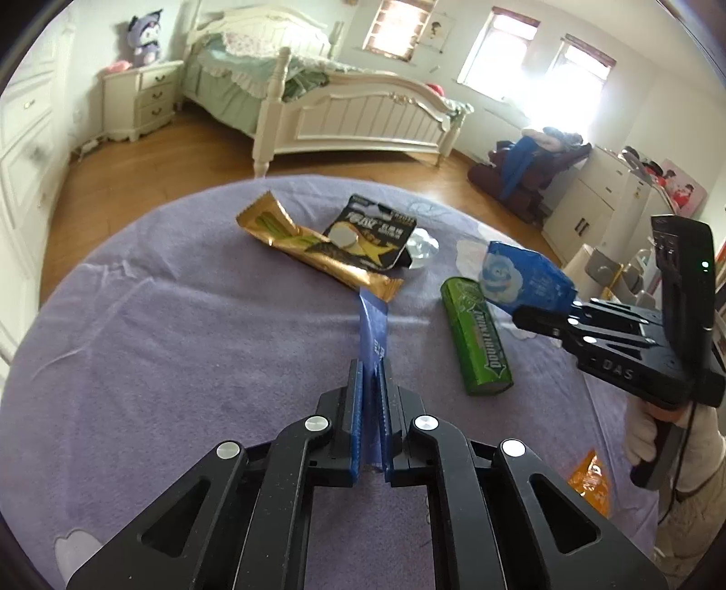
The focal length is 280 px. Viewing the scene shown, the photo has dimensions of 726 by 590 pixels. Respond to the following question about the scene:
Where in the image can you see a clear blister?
(421, 247)

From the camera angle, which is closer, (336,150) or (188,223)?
(188,223)

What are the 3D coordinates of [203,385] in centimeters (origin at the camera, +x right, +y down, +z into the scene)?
(-7.1, 3.6, 10.6)

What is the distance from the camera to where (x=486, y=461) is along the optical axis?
67mm

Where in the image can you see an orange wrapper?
(590, 476)

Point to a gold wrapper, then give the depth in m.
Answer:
(313, 250), 0.169 m

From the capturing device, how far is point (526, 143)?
1.910m

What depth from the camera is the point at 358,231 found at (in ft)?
0.675

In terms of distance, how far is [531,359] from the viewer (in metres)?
0.190

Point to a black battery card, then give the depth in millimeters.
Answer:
(372,231), 206 millimeters

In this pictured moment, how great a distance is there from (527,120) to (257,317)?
3.562 metres

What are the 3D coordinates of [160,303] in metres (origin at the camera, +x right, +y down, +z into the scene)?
(-0.105, 0.000, 0.117)

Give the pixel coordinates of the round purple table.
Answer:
(181, 341)

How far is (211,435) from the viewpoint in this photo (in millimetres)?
94

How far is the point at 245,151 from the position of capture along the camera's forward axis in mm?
1482

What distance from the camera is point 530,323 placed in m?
0.180

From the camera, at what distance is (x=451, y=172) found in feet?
8.072

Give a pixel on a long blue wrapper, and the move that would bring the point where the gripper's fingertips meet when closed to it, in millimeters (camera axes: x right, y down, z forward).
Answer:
[374, 327], offset (5, -23, 10)

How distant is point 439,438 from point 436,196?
2.014 metres

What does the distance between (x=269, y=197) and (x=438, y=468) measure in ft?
0.578

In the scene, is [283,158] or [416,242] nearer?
[416,242]

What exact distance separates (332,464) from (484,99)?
381.8cm

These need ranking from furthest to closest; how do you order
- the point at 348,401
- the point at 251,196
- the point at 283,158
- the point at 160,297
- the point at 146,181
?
1. the point at 283,158
2. the point at 146,181
3. the point at 251,196
4. the point at 160,297
5. the point at 348,401
